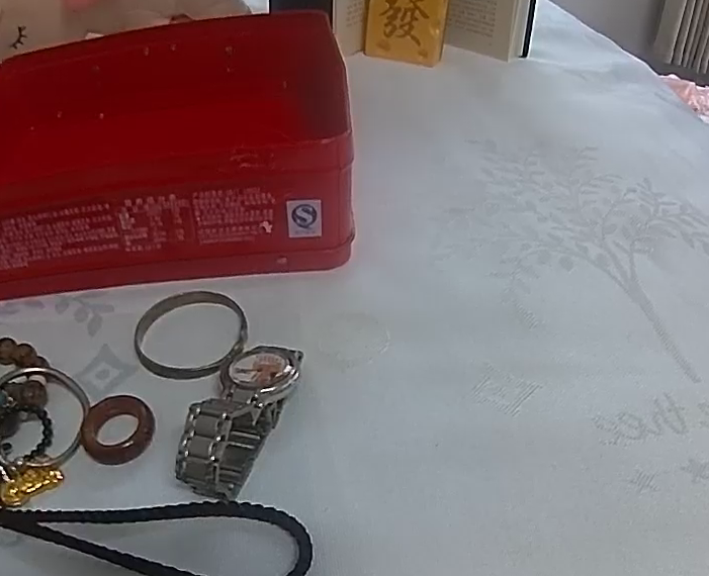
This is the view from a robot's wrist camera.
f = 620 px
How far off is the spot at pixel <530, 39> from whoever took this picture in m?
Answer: 0.631
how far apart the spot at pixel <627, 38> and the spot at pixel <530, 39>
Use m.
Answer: 1.806
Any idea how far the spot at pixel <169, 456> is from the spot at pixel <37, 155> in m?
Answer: 0.307
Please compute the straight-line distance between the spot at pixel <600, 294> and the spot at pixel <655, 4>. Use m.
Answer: 2.259
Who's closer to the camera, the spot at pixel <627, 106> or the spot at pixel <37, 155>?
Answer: spot at pixel <37, 155>
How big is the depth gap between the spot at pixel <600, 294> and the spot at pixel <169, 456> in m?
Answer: 0.076
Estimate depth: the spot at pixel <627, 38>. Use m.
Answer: 2.070
